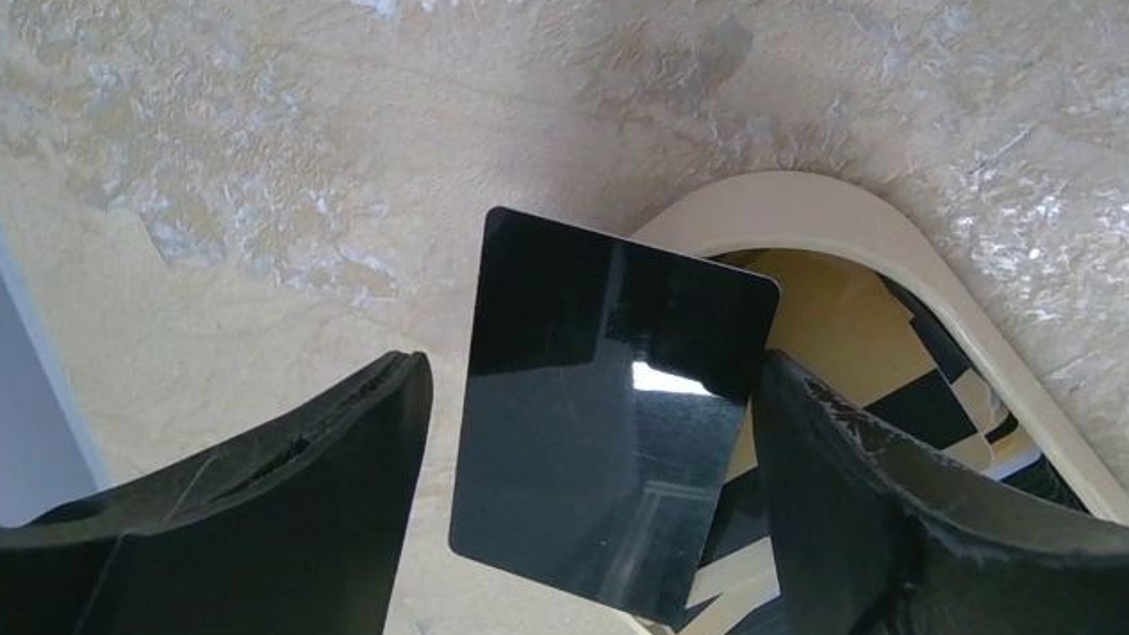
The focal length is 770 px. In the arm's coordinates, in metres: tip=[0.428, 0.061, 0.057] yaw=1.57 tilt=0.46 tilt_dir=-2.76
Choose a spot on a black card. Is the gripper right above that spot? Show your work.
Black card: pixel (619, 334)
Going straight down, the gripper lands at: (588, 368)
Offset right in the picture: about 0.007 m
Offset up in the picture: about 0.011 m
Picture right, in the arm's axes = (cos(yaw), sin(yaw)) = (cos(1.57), sin(1.57)) = (0.001, 1.000)
Picture up, in the arm's axes = (-sin(yaw), cos(yaw)) = (-1.000, 0.001)
Move = offset right * picture right + offset up * picture up = 0.007 * (0.001, 1.000) + 0.011 * (-1.000, 0.001) = (-0.011, 0.007) m
Target = tip + move = (0.428, 0.061) + (-0.011, 0.007) = (0.417, 0.068) m
Length of the move = sqrt((-0.011)^2 + 0.007^2) = 0.013 m
Lined up (within 0.02 m)? 0.013 < 0.02, so yes
